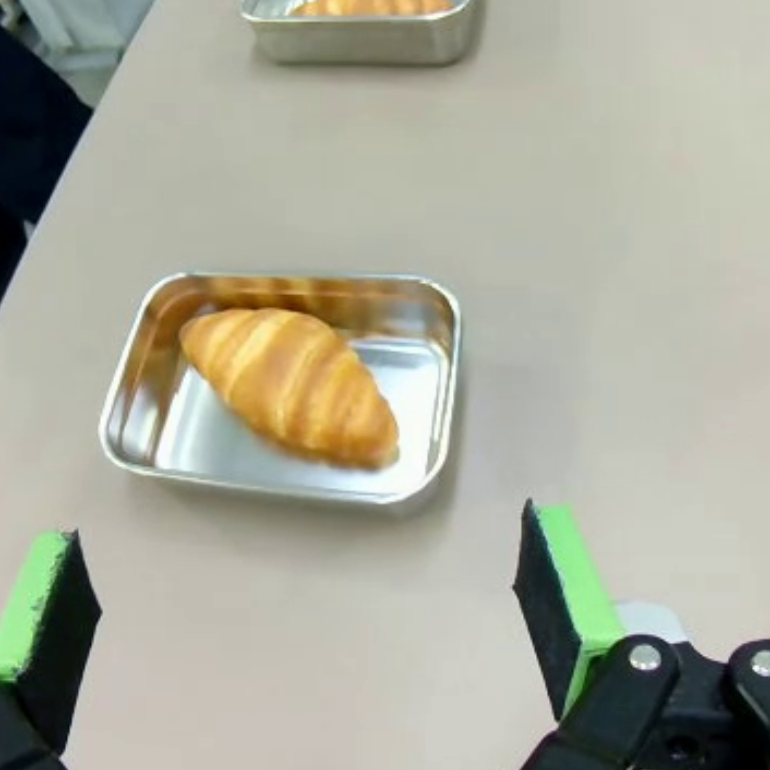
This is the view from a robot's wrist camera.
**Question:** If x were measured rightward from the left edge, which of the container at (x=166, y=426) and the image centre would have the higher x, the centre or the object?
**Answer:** the centre

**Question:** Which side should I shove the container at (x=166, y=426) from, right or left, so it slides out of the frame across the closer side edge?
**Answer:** right

